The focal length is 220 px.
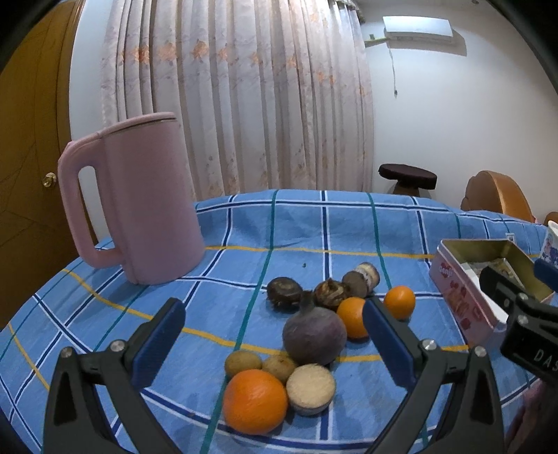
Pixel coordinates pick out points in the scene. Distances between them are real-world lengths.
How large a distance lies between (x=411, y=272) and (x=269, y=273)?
7.45 inches

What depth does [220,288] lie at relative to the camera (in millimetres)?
239

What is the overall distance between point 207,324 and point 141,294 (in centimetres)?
11.5

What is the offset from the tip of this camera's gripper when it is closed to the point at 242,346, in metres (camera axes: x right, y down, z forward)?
(-0.027, 0.061, 0.042)

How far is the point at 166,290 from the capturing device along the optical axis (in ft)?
0.80

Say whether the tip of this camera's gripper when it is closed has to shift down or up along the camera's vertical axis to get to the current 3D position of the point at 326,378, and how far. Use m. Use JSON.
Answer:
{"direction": "down", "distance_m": 0.057}

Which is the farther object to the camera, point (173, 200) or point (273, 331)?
point (173, 200)

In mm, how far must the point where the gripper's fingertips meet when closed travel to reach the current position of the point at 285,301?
71

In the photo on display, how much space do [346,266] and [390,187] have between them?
2.45 meters

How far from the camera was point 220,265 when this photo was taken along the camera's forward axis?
0.28m

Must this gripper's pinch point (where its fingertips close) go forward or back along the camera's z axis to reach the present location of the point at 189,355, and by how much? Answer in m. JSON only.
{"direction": "forward", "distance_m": 0.029}

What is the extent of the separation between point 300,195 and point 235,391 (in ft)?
0.96

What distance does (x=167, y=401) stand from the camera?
0.12m

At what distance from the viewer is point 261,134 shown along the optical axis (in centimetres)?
106.0

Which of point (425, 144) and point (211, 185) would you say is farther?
point (425, 144)

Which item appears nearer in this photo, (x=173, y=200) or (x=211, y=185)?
(x=173, y=200)

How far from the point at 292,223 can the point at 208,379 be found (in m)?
0.24

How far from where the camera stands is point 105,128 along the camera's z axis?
0.525 feet

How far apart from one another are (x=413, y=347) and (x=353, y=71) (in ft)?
7.60

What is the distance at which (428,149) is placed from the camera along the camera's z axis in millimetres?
1729

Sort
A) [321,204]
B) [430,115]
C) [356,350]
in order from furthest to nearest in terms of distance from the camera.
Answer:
1. [430,115]
2. [321,204]
3. [356,350]

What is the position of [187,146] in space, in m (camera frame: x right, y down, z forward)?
(-0.372, -0.402, 0.820)

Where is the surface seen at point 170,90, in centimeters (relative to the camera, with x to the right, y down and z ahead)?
(-42.0, -61.1, 64.6)

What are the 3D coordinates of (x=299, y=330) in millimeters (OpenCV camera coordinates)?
(19, 65, 141)

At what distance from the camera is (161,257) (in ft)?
0.81

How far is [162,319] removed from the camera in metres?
0.08

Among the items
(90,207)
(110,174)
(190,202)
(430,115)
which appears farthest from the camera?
(430,115)
